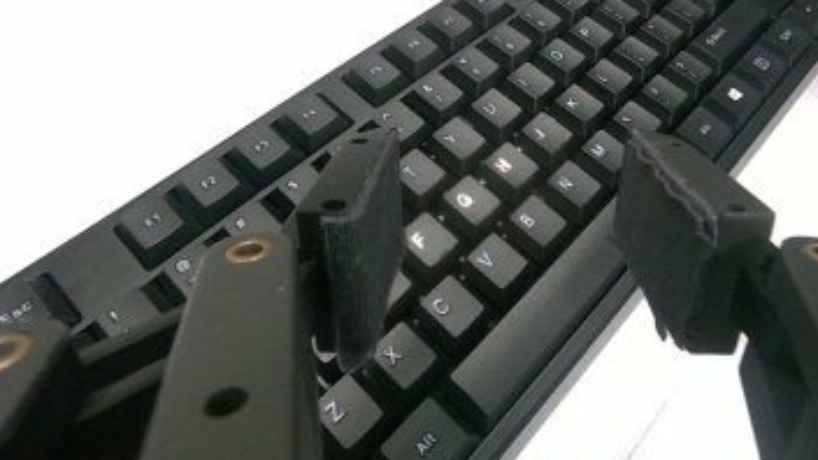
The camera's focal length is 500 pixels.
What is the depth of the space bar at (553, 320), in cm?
13.6
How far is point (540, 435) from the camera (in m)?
0.14
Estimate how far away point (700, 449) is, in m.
0.14
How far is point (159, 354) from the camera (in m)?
0.07
